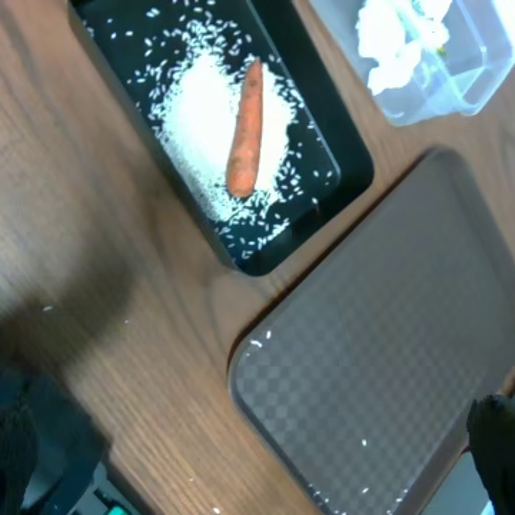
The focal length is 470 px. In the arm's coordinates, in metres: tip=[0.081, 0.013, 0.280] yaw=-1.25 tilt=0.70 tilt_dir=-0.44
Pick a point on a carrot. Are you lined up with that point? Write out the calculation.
Carrot: pixel (245, 129)
Spot straight below the gripper: (53, 311)
Gap right in the image ≈ 0.148 m
Gap up in the image ≈ 0.155 m
Image right, in the arm's axes = (cos(yaw), sin(yaw)) = (cos(-1.25), sin(-1.25)) = (0.315, -0.949)
Image up, in the arm's axes = (-sin(yaw), cos(yaw)) = (0.949, 0.315)
Move = gap right * image right + gap up * image up = 0.148 * (0.315, -0.949) + 0.155 * (0.949, 0.315) = (0.194, -0.092) m
Target = tip + move = (0.081, 0.013) + (0.194, -0.092) = (0.275, -0.079) m
Distance to move = sqrt(0.194^2 + (-0.092)^2) = 0.215 m
Lined up (within 0.02 m)? 0.215 >= 0.02, so no
